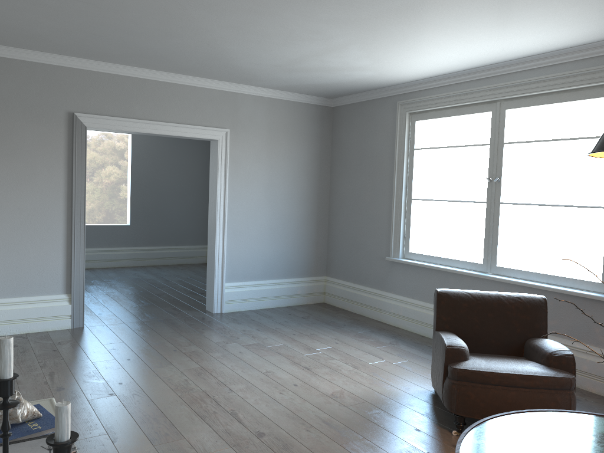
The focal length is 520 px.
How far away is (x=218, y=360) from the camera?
4.56 m

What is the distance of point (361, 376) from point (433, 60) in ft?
9.45

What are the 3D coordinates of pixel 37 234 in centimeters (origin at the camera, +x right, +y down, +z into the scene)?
(-262, 11, 518)

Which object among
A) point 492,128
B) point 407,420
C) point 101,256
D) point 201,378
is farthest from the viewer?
point 101,256

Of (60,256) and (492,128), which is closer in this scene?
(492,128)

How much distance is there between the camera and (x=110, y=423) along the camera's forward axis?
3274 millimetres

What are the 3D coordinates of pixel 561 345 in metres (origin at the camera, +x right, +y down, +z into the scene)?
(1.71, 0.81, 3.44)

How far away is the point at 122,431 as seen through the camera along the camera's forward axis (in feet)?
10.4

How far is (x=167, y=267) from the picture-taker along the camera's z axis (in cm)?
973

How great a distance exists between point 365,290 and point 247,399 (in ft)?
9.82

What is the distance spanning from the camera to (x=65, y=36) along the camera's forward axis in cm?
446

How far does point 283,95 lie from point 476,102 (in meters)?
2.46

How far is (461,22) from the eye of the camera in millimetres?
3729

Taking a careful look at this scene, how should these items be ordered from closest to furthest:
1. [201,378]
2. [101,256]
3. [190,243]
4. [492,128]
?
[201,378] < [492,128] < [101,256] < [190,243]

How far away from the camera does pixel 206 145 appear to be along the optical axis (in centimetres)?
1037

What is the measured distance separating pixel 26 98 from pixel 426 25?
378cm

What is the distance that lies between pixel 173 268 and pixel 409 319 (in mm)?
5216

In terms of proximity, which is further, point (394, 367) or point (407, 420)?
point (394, 367)

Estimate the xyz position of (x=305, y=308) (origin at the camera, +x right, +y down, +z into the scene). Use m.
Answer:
(0.04, 1.10, 6.71)

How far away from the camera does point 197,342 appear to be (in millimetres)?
5066

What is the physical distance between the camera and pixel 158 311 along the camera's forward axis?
628 centimetres

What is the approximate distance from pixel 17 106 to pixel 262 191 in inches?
110
